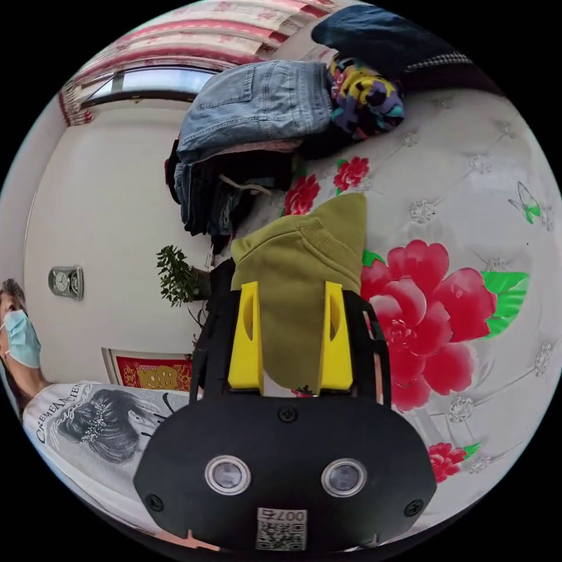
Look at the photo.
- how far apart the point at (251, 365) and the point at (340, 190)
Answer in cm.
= 31.5
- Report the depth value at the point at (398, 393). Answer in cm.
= 14.2
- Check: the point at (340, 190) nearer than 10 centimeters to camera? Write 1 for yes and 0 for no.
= 0
